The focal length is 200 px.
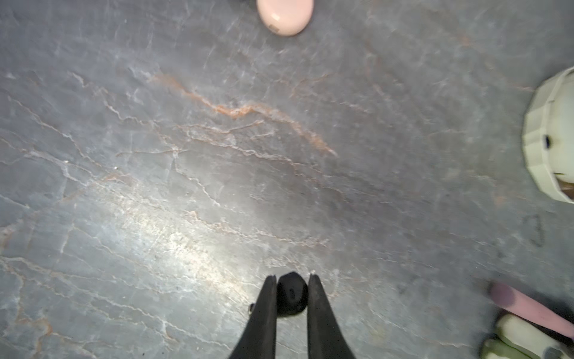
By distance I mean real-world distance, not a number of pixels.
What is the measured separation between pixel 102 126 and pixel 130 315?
14.8 centimetres

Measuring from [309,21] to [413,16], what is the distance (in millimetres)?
118

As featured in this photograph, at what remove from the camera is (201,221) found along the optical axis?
179 millimetres

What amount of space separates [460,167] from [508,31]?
0.167 m

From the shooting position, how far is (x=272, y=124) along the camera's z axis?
0.621 feet

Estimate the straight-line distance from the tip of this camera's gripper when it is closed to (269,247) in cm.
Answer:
9.9

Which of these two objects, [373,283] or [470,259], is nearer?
[373,283]

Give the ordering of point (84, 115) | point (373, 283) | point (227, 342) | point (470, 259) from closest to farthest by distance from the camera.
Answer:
point (84, 115)
point (227, 342)
point (373, 283)
point (470, 259)

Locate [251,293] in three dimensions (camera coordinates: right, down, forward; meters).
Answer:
(-0.035, 0.104, 0.189)

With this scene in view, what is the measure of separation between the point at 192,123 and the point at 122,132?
54 millimetres

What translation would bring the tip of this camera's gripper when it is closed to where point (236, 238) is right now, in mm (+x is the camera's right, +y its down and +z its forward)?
(-49, 4, 90)

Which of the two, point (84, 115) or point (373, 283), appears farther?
point (373, 283)

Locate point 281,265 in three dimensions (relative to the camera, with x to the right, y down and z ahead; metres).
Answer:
(-0.007, 0.082, 0.194)

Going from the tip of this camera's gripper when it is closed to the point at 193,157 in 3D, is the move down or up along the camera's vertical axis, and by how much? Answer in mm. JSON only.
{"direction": "up", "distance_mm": 64}

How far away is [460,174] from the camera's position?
23.3cm

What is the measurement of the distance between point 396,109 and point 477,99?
11.0 centimetres

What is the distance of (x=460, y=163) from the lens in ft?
0.763

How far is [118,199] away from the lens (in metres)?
0.166

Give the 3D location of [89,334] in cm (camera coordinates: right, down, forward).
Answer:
(-16.3, 12.1, 16.4)

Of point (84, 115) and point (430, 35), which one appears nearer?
point (84, 115)

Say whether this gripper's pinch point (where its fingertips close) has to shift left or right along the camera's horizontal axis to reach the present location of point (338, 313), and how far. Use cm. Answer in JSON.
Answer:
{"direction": "right", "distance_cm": 5.1}

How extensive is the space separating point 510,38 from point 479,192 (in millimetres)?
179

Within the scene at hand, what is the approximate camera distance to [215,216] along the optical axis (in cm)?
18.1

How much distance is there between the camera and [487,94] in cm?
23.7

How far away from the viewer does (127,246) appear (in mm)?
168

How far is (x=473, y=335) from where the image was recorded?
243mm

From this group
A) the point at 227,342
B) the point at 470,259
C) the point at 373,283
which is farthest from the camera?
the point at 470,259
